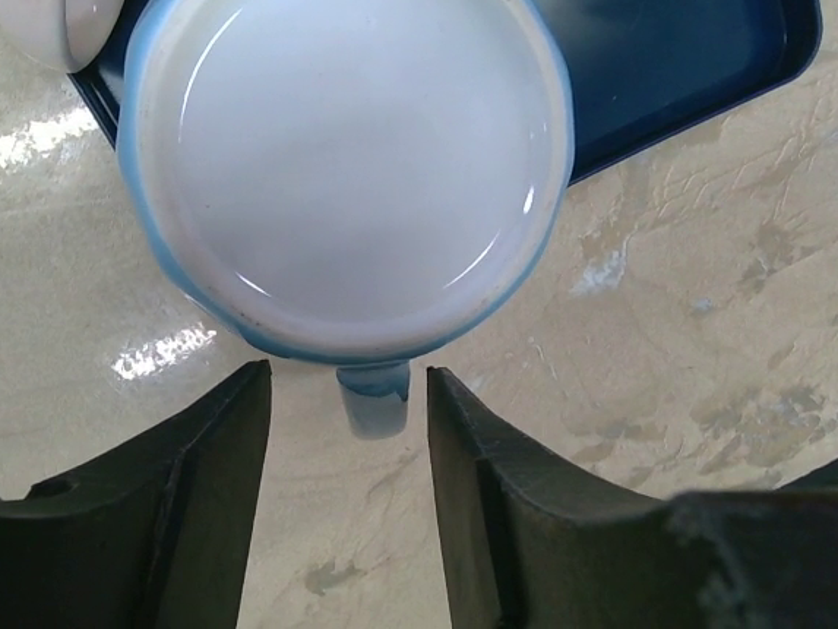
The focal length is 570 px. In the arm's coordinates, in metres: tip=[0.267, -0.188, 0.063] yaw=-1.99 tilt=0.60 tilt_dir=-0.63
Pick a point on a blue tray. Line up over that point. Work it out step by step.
Blue tray: at (677, 22)
Going straight down, the gripper lands at: (347, 376)
Error right in the image ≈ 0.115 m
Error up in the image ≈ 0.098 m
Image right, in the arm's axes = (cos(yaw), sin(yaw)) = (cos(-1.99), sin(-1.99)) = (-0.407, -0.913)
Image up, in the arm's axes = (-sin(yaw), cos(yaw)) = (0.913, -0.407)
Move = error right · image right + error up · image up = 0.115 · (-0.407, -0.913) + 0.098 · (0.913, -0.407) = (0.043, -0.145) m
Goal = tip + move = (0.267, -0.188) + (0.043, -0.145) = (0.310, -0.333) m
Distance to move = √(0.043² + (-0.145)²) = 0.151 m
Lined up already (within 0.02 m)? 0.151 ≥ 0.02, so no
